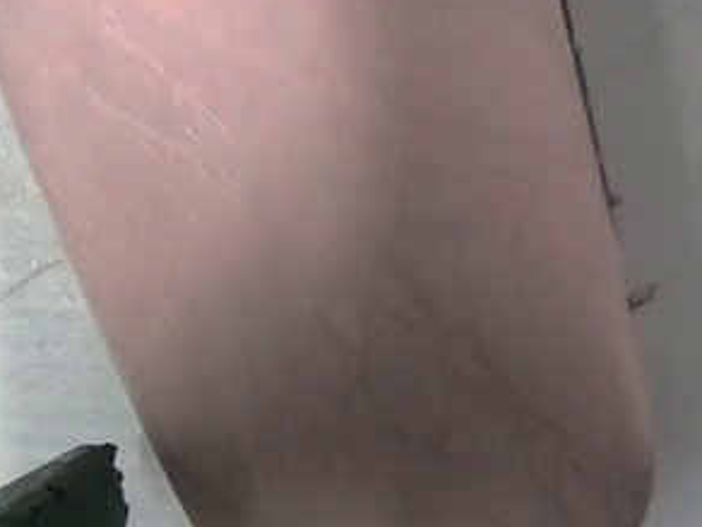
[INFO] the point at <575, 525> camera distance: 5.1 inches.
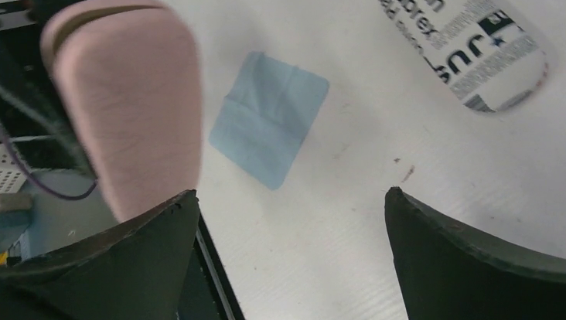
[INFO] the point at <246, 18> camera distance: 17.7 inches.
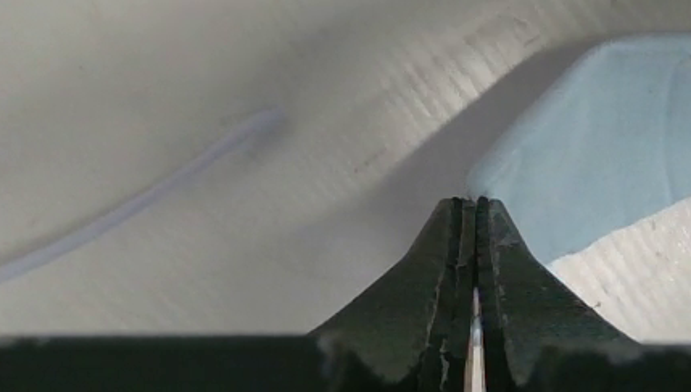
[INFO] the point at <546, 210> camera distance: 7.7 inches.
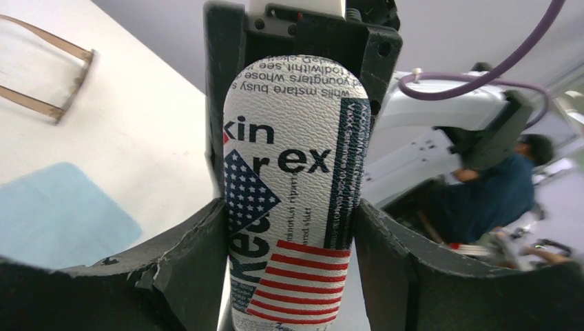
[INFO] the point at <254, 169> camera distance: 4.6 inches.
